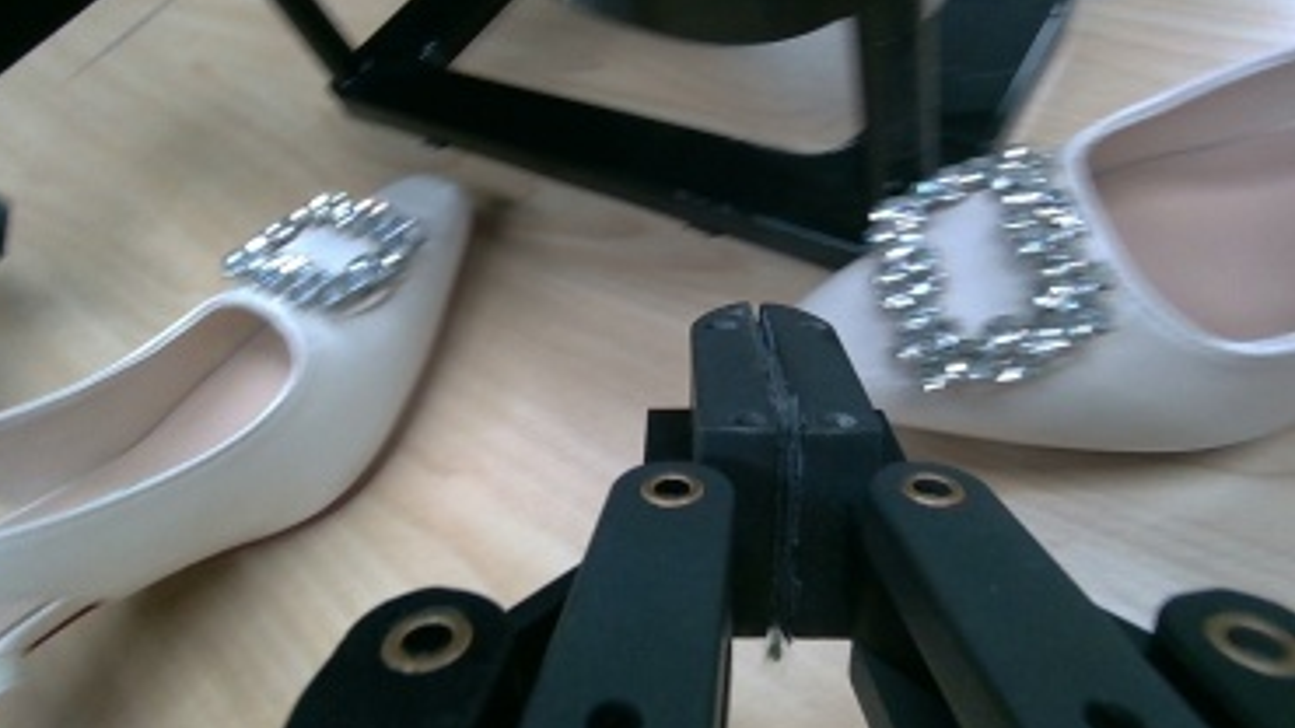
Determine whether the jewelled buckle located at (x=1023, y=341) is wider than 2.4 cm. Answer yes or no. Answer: yes
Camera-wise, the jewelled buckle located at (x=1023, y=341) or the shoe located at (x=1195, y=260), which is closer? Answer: the jewelled buckle
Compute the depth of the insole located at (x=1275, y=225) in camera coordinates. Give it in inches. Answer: about 6.7 in
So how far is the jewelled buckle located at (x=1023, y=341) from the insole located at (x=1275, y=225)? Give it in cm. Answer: about 7.8 cm
